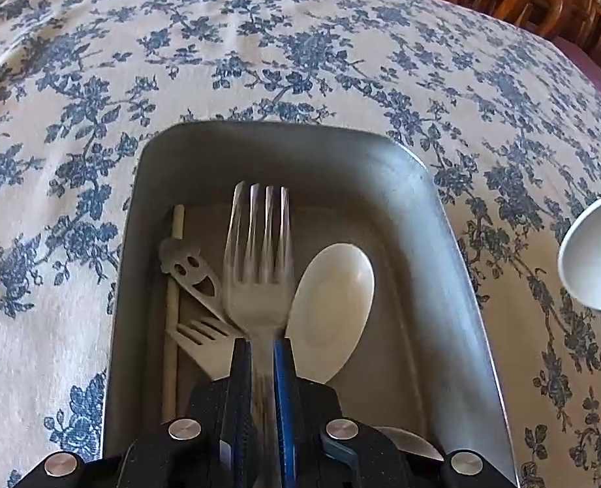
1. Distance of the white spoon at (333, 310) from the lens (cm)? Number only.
15.7
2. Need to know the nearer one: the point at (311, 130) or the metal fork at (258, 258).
metal fork at (258, 258)
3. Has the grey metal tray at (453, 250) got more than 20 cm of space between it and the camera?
no
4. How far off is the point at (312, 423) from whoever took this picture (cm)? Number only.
8.5
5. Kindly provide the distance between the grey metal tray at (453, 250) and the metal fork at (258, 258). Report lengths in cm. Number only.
7.6
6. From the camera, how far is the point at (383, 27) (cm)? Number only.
41.2
